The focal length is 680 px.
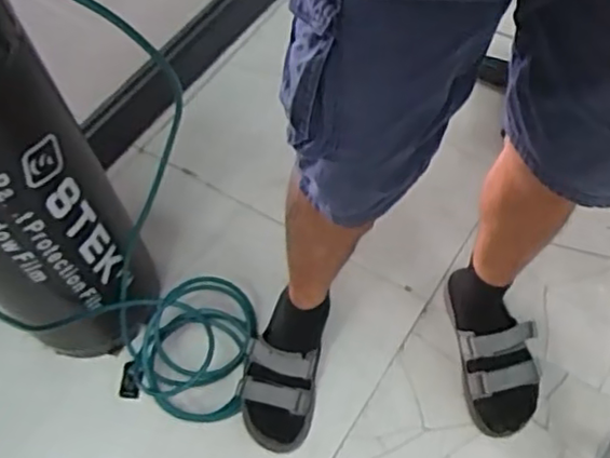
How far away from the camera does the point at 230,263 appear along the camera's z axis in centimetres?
107.1

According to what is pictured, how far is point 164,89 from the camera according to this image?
54.17 inches

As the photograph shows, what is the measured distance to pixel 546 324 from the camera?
1.030 metres

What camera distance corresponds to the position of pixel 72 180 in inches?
31.47

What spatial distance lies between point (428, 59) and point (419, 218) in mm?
617

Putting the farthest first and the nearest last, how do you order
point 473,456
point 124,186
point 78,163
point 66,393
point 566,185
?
point 124,186 > point 66,393 > point 473,456 > point 78,163 > point 566,185

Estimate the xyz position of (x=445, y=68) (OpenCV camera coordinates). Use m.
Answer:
(0.110, -0.125, 0.526)

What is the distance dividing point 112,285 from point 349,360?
35.7 centimetres

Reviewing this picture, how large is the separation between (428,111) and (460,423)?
57.4 cm

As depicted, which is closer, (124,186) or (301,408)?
(301,408)

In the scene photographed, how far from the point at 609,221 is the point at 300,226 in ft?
2.026

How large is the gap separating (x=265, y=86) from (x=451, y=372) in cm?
65.3

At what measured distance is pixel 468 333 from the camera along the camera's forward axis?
0.967 metres

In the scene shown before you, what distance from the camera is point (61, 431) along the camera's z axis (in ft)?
3.381

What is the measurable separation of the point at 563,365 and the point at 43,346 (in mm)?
790

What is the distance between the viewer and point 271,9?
1.377m

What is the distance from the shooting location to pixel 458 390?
0.994 m

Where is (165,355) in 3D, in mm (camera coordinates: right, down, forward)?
(-204, 187, 1030)

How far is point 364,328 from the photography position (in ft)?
3.429

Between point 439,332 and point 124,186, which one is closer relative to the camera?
point 439,332

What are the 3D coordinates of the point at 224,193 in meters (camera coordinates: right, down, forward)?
(-0.143, -0.064, 1.236)

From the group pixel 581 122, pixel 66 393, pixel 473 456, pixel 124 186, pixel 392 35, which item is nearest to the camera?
pixel 392 35

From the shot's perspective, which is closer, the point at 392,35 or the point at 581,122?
the point at 392,35
